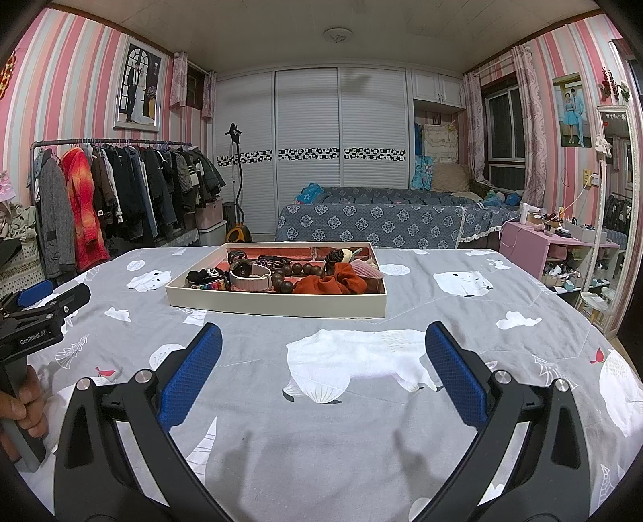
Operator: How far does the pale pink watch strap seen at 251,281 lie from the point of view of this shot? Round it.
Robot: 37 cm
Operator: What is the direct line distance between the rust-orange fabric scrunchie seen at 330,284 and the pale pink watch strap seen at 251,281? Round it.
Robot: 13 cm
Operator: Next: depth of the spot at 463,164 minus depth of the spot at 455,382. Round it.
Robot: 308 cm
